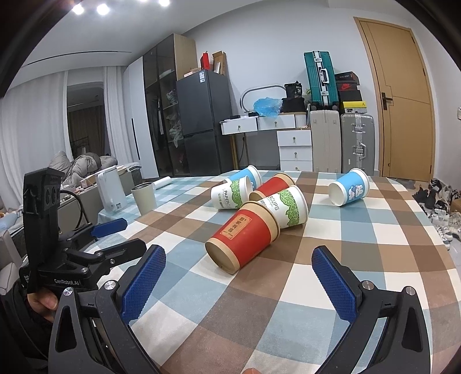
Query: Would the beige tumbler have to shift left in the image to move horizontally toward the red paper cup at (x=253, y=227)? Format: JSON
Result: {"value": "no"}
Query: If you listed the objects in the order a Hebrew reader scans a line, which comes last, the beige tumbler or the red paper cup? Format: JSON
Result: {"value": "the beige tumbler"}
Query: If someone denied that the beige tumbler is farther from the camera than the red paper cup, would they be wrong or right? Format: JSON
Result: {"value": "wrong"}
